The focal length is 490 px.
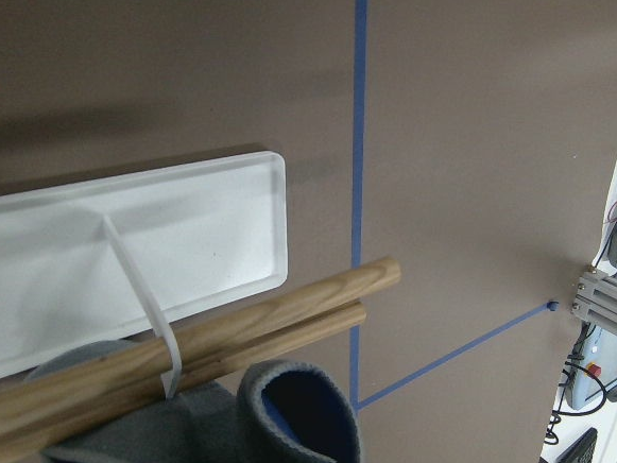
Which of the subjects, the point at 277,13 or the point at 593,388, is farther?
the point at 593,388

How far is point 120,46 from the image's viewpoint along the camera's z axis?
0.890ft

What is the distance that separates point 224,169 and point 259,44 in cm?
8.3

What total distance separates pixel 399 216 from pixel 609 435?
1297 mm

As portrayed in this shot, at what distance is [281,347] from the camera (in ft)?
0.79

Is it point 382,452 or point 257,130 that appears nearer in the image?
point 257,130

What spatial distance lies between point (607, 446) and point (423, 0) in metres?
1.47

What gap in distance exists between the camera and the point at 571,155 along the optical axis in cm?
55.8

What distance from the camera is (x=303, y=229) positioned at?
1.269 ft

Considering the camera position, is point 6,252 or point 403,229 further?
point 403,229

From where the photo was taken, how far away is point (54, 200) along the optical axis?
0.28 m

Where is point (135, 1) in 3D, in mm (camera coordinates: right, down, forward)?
(-94, -125, 267)

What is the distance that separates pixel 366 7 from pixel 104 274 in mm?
252

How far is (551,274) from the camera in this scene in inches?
24.93

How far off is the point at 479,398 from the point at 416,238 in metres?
0.31

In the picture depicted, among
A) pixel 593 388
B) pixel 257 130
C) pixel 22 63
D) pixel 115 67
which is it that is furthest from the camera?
pixel 593 388

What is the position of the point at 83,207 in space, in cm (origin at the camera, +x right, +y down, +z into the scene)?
(-13.1, -1.4, 28.9)

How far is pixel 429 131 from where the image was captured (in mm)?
422

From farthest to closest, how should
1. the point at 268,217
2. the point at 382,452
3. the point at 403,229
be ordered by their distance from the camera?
1. the point at 382,452
2. the point at 403,229
3. the point at 268,217

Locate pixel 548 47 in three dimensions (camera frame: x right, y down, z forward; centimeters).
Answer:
(22.9, -17.6, 46.8)

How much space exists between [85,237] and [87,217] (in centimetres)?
1.3

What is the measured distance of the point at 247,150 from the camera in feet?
1.10

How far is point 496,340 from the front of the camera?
0.61 m
